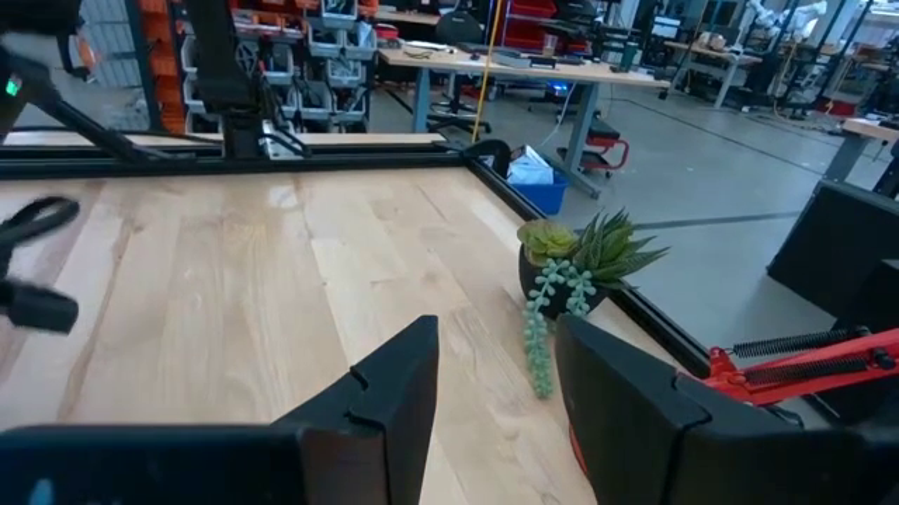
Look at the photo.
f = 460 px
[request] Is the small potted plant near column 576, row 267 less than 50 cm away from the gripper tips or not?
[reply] yes
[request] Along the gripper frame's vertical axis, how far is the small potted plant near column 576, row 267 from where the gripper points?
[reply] down 10.3 cm
